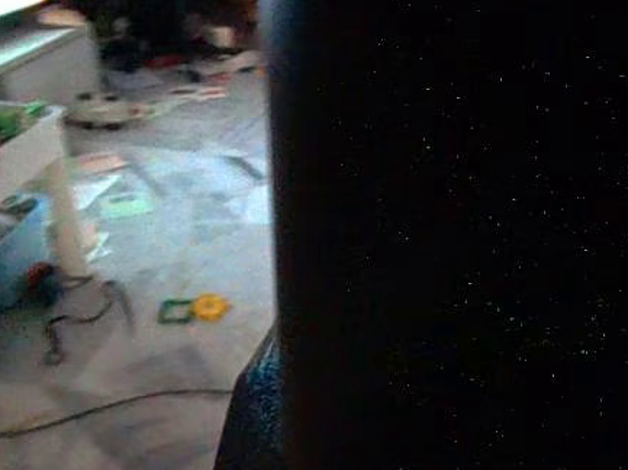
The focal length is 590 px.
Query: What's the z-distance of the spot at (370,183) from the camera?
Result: 5.5 cm
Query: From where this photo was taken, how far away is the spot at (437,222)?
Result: 5.6 cm
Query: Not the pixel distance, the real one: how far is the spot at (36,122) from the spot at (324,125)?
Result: 121.8 cm
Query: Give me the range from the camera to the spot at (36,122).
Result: 113.4 cm
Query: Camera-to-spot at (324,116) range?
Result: 5.4 cm
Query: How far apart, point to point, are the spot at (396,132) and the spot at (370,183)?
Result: 0.5 cm
